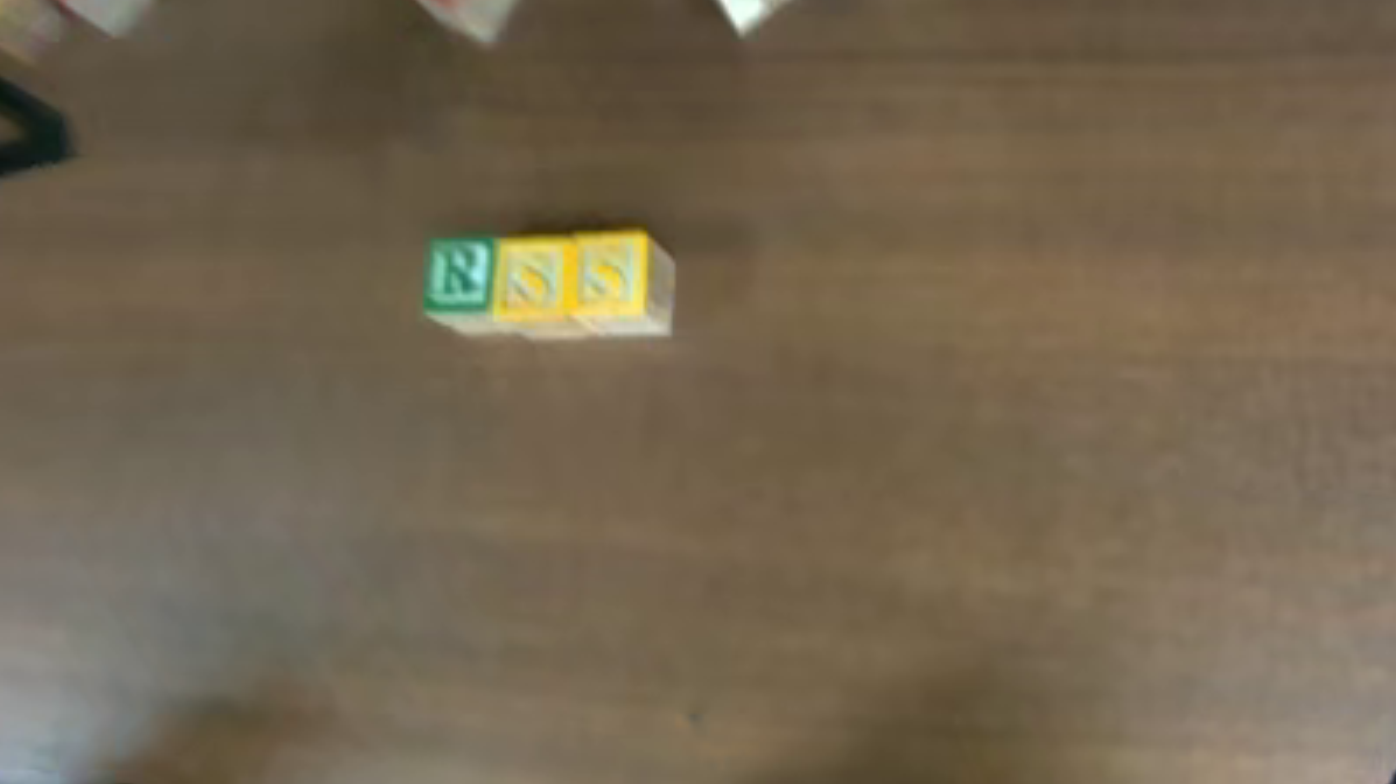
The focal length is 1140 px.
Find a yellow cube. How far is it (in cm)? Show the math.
Location: (628, 274)
Edges: (624, 232), (624, 334)
Size in pixels = 334 − 232 = 102 px
Actual size ≈ 3.7 cm
Depth = focal length × actual size / size in pixels = 1140 × 3.7 / 102 = 41.4 cm
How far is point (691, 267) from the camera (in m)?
0.44
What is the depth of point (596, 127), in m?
0.46
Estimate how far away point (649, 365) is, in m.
0.44
